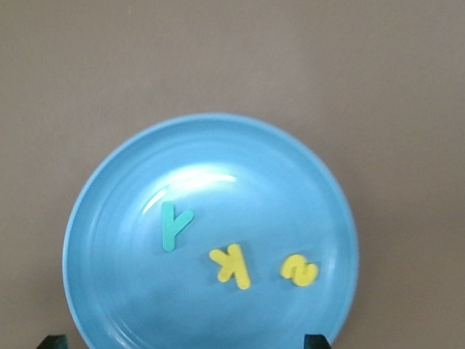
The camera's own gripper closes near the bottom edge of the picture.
Operator: Could you work out how far sideways the hand must move to line up with the plate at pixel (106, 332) (m)? Tell me briefly.
Robot: From here, 0.062 m left.
Operator: Advance the TCP 0.22 m along its approach direction: would it remain short of the plate? (yes/no)
Robot: No
